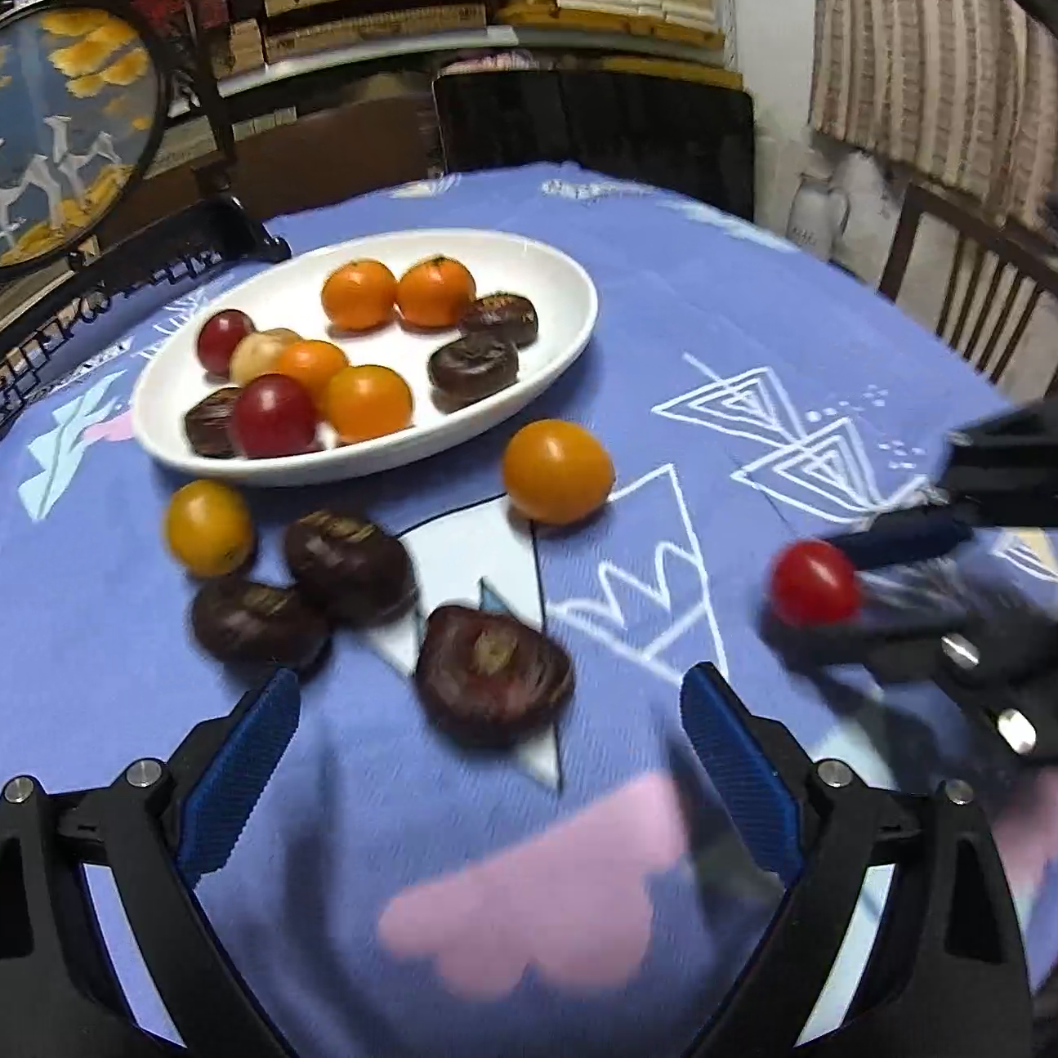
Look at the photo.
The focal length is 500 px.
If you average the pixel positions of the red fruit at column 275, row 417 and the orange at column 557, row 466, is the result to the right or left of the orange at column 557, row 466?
left
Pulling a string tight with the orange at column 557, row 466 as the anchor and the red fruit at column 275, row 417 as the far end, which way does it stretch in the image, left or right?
left
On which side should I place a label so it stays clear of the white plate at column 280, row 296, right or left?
right
